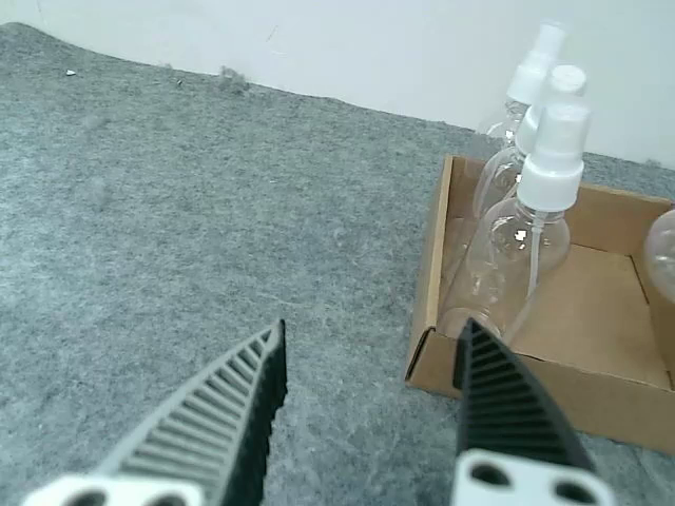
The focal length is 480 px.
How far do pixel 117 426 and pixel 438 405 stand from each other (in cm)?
17.0

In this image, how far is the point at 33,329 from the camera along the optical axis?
28.2 cm

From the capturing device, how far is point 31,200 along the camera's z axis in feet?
1.188

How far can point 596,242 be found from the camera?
0.387 m

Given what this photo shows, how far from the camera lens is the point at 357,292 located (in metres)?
0.331

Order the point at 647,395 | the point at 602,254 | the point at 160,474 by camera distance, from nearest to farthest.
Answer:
the point at 160,474
the point at 647,395
the point at 602,254

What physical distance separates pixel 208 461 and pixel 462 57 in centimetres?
50.9

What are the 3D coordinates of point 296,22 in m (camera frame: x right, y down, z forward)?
(-0.044, -0.256, 0.523)

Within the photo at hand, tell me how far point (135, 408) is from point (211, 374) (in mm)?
172

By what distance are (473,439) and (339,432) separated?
18.1cm

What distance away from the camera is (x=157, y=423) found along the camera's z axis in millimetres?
91

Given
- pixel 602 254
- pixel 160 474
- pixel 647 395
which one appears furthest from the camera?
pixel 602 254

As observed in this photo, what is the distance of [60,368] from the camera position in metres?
0.266

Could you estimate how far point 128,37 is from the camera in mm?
579

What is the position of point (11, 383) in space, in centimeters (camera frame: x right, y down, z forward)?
(-17.6, 6.8, 25.7)

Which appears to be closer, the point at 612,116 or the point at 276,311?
the point at 276,311

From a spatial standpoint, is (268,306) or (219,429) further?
(268,306)

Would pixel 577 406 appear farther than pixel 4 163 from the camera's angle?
No

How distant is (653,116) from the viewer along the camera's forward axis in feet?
1.604

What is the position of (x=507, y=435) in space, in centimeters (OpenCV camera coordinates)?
(3.0, 3.2, 8.5)

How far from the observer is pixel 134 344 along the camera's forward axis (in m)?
0.280

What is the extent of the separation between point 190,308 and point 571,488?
0.871 feet

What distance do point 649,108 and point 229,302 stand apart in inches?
18.18
